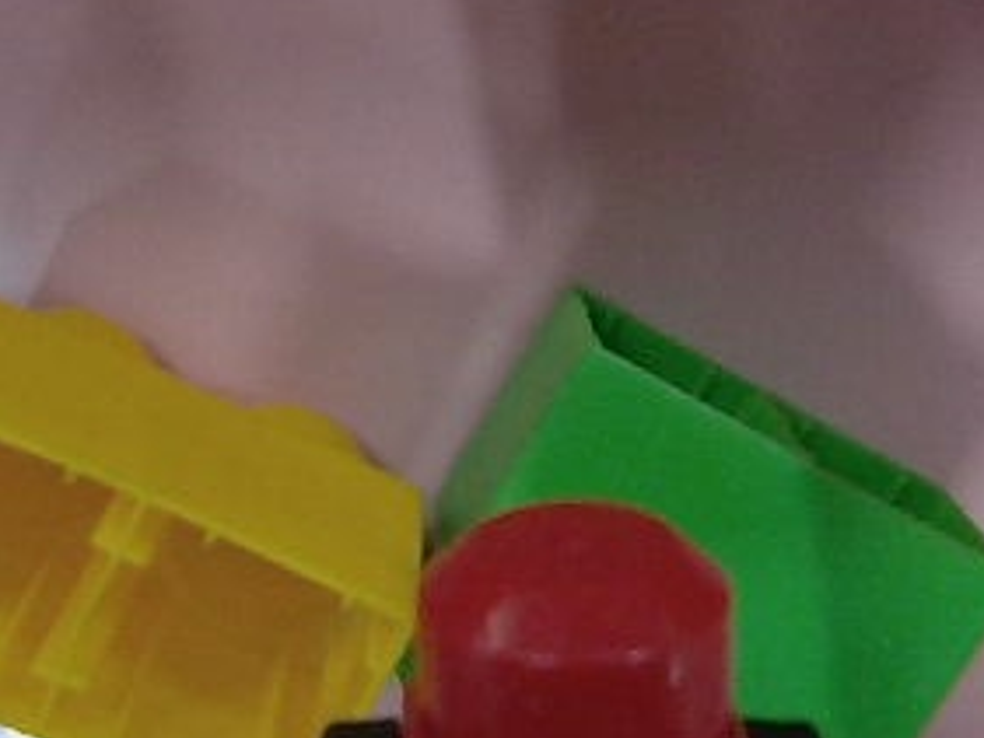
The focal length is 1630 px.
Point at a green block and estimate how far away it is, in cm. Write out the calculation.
Position in the image: (873, 585)
Endpoints: (502, 395), (956, 680)
Span in pixels = sqrt((956 - 502)^2 + (680 - 395)^2) = 536 px
Real span: about 6.4 cm
Distance = focal length * real span / span in pixels = 1630 * 6.4 / 536 = 19.5 cm
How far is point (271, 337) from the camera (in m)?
0.22
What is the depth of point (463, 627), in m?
0.13
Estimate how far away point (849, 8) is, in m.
0.21
